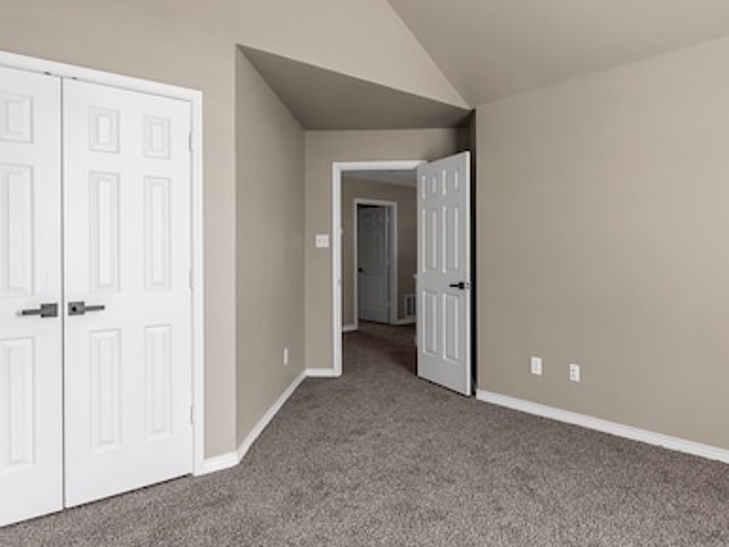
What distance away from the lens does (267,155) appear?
11.3 feet

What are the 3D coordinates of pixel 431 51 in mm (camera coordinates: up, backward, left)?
(1661, -3515, -502)

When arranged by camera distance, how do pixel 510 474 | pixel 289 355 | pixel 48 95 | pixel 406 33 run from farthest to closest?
pixel 289 355 > pixel 406 33 > pixel 510 474 > pixel 48 95

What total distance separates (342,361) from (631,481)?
313 cm

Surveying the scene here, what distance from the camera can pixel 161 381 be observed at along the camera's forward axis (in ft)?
8.70

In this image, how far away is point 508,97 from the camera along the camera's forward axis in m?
3.65

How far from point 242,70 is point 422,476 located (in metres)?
2.51

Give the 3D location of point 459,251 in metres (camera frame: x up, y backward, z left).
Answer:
(0.20, -4.08, -0.80)

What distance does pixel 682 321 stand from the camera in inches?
114

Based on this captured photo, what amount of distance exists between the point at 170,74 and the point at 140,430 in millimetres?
1844

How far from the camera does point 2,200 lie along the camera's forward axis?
2.17 meters

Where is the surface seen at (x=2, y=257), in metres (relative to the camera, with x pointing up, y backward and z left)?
(0.08, -2.19, 1.57)

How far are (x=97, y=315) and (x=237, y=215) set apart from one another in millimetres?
871

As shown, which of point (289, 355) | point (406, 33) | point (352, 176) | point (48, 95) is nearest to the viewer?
point (48, 95)

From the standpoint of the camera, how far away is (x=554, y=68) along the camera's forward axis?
324 cm

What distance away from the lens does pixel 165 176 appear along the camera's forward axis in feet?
8.43

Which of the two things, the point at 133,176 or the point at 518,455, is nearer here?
the point at 133,176

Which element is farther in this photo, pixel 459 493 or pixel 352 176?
pixel 352 176

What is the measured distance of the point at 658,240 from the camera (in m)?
2.96

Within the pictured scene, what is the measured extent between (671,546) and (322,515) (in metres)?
1.47

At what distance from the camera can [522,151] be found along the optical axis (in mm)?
3624

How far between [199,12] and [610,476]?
3.32 metres

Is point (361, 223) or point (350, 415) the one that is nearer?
point (350, 415)
